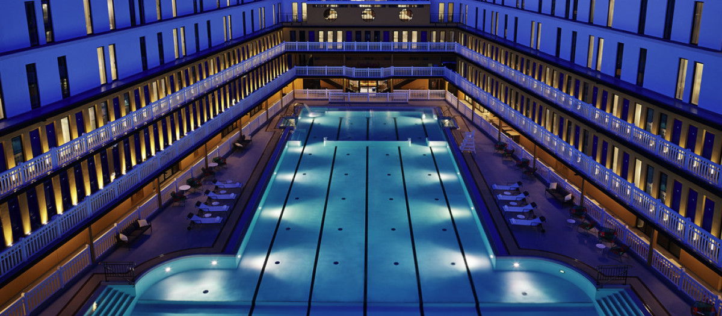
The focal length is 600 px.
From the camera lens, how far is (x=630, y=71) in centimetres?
2422

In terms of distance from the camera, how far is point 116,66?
25.2 meters

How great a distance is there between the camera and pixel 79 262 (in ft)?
69.3

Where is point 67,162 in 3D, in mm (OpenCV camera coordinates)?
(-10056, 165, 20688)

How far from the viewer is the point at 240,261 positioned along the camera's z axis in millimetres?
23406

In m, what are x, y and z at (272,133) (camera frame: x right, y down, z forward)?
(-5.73, -1.55, 39.06)

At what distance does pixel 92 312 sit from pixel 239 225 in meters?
7.52

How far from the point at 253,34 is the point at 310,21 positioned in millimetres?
8427

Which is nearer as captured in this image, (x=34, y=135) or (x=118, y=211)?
(x=34, y=135)

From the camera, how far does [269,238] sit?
25281mm

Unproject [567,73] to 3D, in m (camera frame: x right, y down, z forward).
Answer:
(9.92, -4.08, 29.09)

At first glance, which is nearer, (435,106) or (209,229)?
(209,229)

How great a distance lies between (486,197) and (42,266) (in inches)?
730

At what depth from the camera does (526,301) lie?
67.5ft

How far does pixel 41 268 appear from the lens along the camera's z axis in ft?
68.8

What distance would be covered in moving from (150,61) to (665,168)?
72.3 feet

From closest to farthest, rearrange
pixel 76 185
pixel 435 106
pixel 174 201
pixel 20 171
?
pixel 20 171 < pixel 76 185 < pixel 174 201 < pixel 435 106

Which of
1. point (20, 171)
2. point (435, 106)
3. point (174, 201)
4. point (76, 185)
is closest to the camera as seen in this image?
point (20, 171)

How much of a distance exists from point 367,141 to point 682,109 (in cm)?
2084

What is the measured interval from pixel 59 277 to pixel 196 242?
533 centimetres

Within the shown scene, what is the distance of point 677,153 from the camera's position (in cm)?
2016

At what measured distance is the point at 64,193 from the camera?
70.7 feet

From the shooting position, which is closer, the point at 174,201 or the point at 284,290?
the point at 284,290
